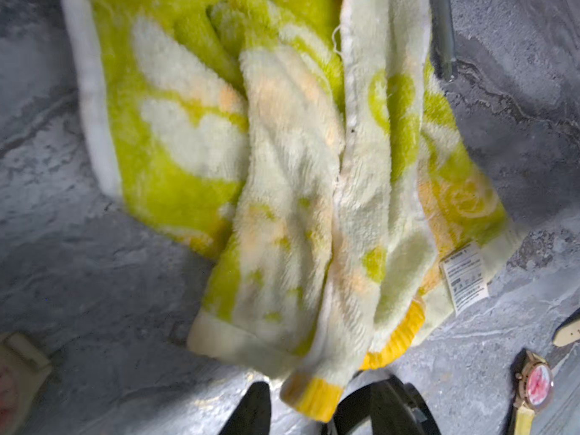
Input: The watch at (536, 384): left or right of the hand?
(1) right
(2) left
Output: 1
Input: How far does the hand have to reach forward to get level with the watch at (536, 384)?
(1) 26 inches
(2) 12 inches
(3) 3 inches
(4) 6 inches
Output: 3
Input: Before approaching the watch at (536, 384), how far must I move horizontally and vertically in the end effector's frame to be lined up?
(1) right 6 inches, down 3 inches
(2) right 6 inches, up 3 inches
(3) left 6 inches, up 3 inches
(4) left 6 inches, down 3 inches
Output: 1
